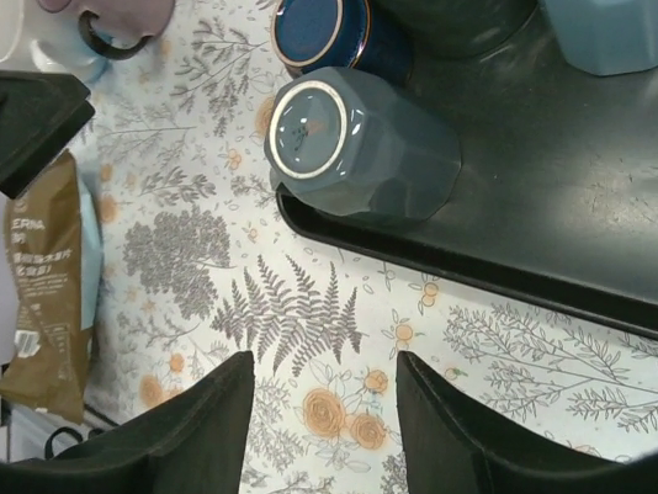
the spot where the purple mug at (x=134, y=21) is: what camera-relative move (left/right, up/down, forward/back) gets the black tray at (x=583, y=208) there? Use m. Left by 0.315 m, up by 0.194 m, forward by 0.149 m.
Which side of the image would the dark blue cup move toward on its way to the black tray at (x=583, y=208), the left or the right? Right.
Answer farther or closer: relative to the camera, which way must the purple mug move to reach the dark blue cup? Closer.
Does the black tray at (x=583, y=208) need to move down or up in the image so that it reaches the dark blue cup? Up.
